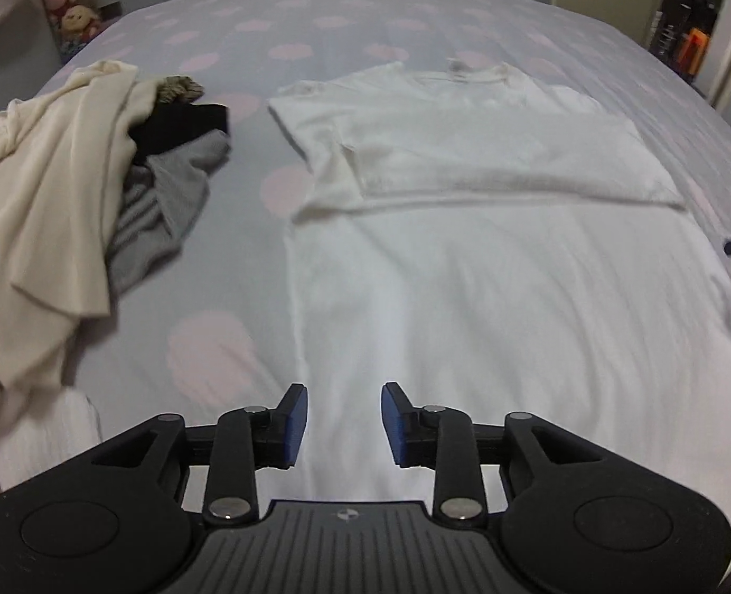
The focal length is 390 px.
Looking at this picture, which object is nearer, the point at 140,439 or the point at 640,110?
the point at 140,439

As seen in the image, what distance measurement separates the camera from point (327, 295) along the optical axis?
28.2cm

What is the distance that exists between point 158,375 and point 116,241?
0.122 m

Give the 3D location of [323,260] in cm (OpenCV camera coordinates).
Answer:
(-3.2, -2.8, 29.9)

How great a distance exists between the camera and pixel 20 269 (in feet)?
0.629

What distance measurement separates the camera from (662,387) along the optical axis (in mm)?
249

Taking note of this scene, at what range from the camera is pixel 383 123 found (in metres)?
0.406

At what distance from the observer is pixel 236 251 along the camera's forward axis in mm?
303

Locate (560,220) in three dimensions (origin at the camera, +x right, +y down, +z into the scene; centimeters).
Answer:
(18.8, -7.3, 34.3)

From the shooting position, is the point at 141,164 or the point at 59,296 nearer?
the point at 59,296

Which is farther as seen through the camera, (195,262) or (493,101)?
(493,101)

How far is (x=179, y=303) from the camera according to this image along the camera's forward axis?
0.898 ft

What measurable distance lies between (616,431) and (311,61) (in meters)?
0.578

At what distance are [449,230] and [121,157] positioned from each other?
29.3 cm

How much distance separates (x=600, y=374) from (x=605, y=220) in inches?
7.31

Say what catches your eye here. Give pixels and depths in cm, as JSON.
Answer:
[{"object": "bedsheet", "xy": [228, 242], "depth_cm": 30.7}, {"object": "white T-shirt", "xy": [477, 263], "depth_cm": 30.2}]

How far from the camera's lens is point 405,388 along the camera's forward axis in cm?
24.5

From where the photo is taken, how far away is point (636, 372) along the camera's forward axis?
10.08 inches
